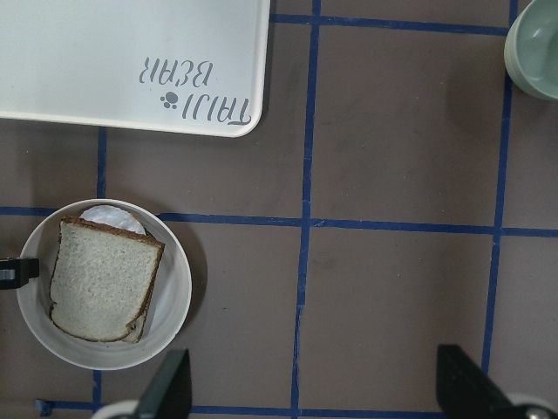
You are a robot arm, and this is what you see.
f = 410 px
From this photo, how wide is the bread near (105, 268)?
roughly 10.5 cm
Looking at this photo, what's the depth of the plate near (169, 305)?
48.3 cm.
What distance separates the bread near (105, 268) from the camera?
Approximately 44.5 cm.
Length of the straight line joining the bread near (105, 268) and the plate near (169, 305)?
About 8.7 cm, straight-line.
